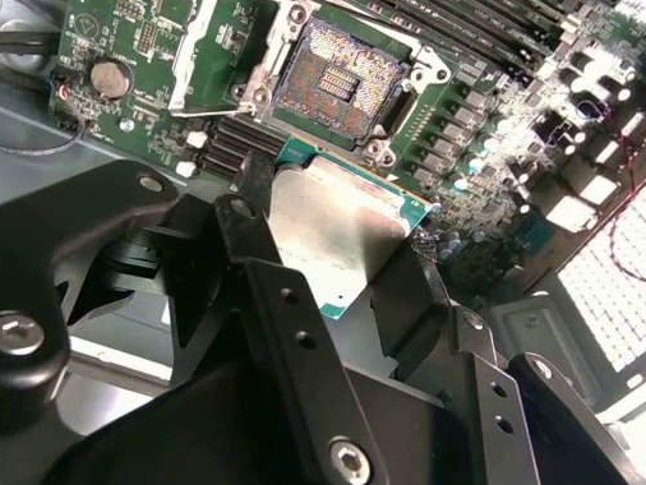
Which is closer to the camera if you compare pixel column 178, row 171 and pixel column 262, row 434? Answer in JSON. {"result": "pixel column 262, row 434"}
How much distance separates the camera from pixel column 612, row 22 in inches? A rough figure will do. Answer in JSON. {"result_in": 10}
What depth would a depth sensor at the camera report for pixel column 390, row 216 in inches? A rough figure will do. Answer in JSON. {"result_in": 6}
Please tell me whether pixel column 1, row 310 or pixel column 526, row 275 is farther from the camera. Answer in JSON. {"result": "pixel column 526, row 275"}
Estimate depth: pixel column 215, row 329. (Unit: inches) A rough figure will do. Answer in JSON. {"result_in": 4}
